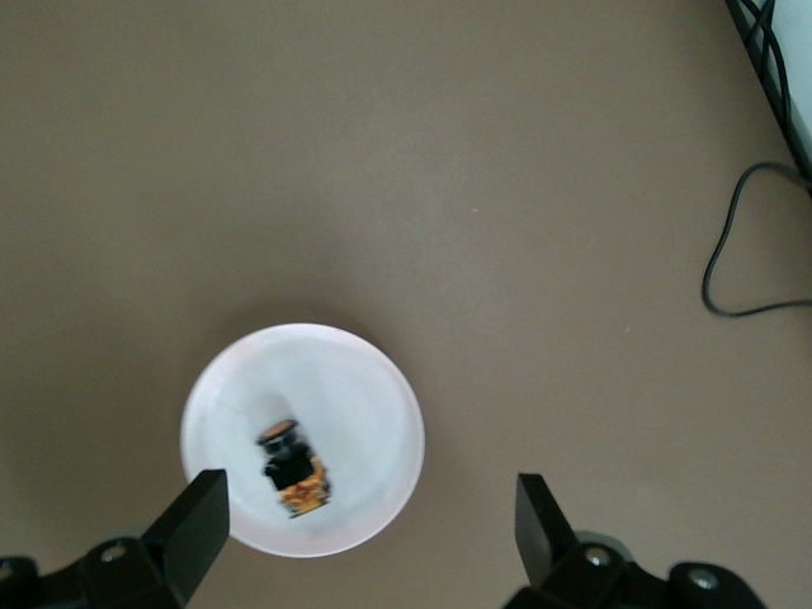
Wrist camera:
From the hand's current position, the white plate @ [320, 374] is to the left.
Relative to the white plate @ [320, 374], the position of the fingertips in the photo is lower.
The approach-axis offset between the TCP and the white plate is 22.6 centimetres.
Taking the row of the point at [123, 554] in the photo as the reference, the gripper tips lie above it.
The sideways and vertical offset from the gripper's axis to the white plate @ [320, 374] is 5.8 centimetres to the left and 2.1 centimetres down.
